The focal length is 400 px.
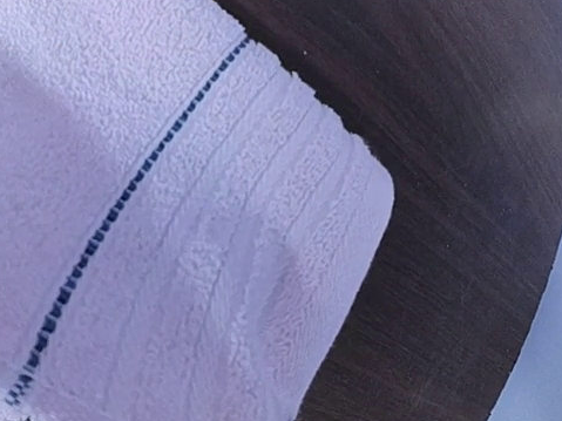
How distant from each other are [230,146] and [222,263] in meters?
0.042

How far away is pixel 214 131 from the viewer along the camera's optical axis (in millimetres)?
136

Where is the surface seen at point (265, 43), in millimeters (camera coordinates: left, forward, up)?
(6, 142, 63)

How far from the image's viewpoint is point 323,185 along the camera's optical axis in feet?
0.512

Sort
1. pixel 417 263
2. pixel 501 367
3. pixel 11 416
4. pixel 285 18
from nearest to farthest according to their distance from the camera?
1. pixel 11 416
2. pixel 285 18
3. pixel 417 263
4. pixel 501 367

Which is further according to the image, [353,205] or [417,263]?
[417,263]

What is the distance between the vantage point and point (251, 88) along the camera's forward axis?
14.1 centimetres

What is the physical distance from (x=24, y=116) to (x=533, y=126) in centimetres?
30.3

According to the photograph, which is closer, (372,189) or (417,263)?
(372,189)

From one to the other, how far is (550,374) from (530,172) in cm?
19.5

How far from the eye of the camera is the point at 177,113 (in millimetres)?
130

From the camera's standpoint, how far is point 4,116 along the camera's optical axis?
0.345 feet

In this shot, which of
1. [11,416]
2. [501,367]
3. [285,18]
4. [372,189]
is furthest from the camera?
[501,367]

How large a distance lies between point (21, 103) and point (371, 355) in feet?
0.601

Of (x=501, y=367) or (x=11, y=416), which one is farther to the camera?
(x=501, y=367)

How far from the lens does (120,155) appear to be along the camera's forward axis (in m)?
0.123

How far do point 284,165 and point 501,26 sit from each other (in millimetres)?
198

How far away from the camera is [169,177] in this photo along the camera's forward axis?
0.430 ft

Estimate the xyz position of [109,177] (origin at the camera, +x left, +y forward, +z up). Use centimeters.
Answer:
(5.6, 12.2, 1.1)

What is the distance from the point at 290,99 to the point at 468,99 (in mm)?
119

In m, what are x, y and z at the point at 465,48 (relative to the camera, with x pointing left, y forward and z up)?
(-0.107, 0.201, 0.094)

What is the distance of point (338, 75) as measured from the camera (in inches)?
6.27

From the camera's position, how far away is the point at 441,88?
0.192m
